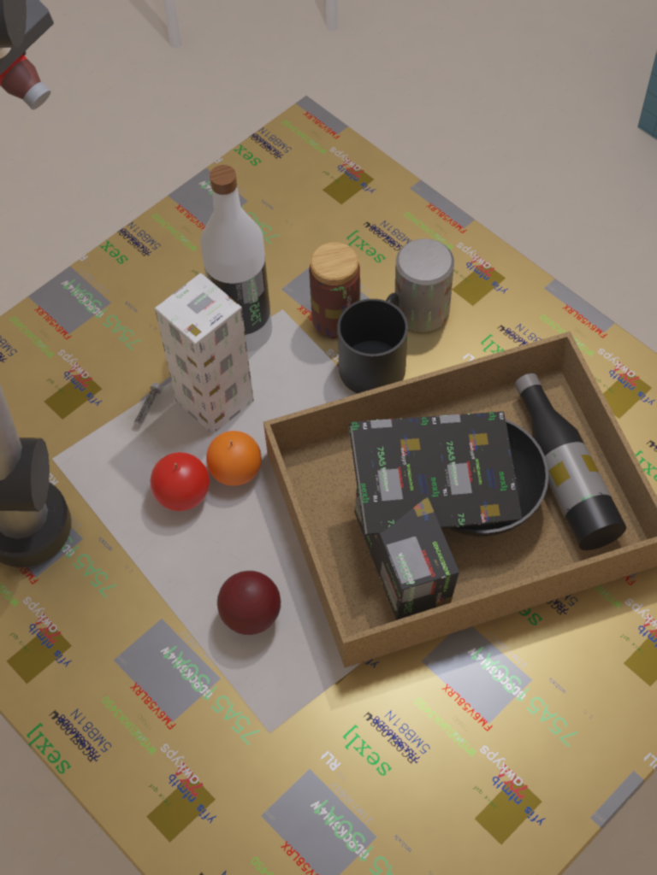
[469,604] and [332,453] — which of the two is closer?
[469,604]

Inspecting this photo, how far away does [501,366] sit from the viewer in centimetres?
164.9

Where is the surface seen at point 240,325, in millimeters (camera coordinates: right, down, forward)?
(-102, -131, 1542)

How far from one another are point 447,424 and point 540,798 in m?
0.429

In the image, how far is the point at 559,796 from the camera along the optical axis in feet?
4.680

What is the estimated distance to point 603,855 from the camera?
2189 mm

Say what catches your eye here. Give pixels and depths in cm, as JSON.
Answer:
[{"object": "mug", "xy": [372, 336], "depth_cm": 172.1}, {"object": "box", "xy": [206, 352], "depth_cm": 152.4}]

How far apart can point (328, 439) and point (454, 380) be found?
17.3cm

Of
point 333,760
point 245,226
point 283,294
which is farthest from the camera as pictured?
point 283,294

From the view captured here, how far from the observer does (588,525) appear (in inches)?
60.13

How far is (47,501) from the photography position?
1.586m

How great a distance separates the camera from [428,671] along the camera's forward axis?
1502mm

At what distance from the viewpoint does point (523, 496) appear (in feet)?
5.220

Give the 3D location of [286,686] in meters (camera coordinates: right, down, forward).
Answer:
(-0.048, 0.282, 1.496)

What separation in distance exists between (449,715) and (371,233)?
0.694m

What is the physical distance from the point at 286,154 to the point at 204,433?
47.8 centimetres

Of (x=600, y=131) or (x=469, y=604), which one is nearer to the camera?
(x=469, y=604)

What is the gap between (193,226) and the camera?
72.48 inches
